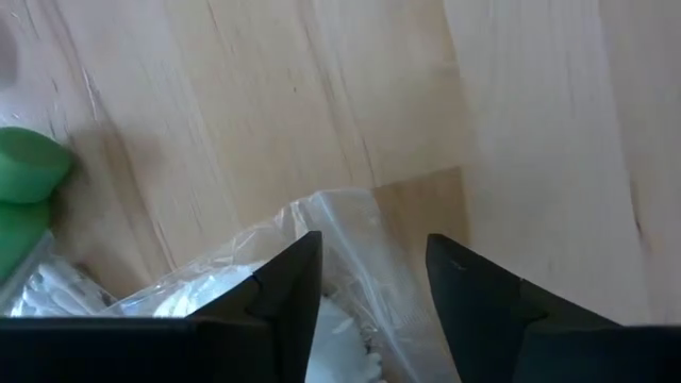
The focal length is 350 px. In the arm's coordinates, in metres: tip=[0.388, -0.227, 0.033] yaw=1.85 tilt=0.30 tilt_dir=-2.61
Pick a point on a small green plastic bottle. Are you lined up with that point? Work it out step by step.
Small green plastic bottle: pixel (23, 181)
Spot straight below the gripper: (374, 246)
Gap right in the picture ≈ -0.120 m
Gap up in the picture ≈ 0.024 m
Picture right, in the arm's axes = (cos(yaw), sin(yaw)) = (cos(1.85), sin(1.85)) = (-0.276, 0.961)
Picture up, in the arm's axes = (-sin(yaw), cos(yaw)) = (-0.961, -0.276)
Move = gap right × picture right + gap up × picture up = -0.120 × (-0.276, 0.961) + 0.024 × (-0.961, -0.276) = (0.010, -0.122) m
Target = tip + move = (0.388, -0.227) + (0.010, -0.122) = (0.398, -0.349) m
Length of the move = √(0.010² + (-0.122)²) = 0.122 m
Lined up (within 0.02 m)? 0.122 ≥ 0.02, so no
